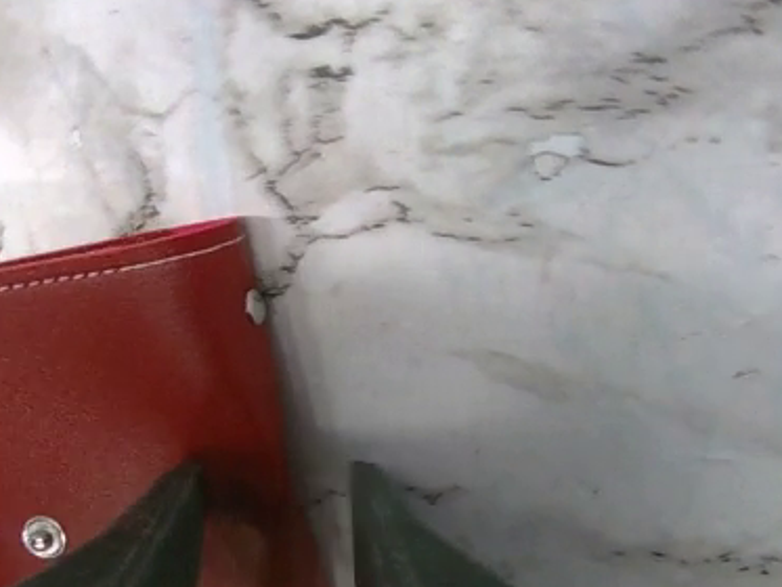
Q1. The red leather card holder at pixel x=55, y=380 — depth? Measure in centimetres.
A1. roughly 14.9 centimeters

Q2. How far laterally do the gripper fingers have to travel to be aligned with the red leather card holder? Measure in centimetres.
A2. 4.0 centimeters to the left

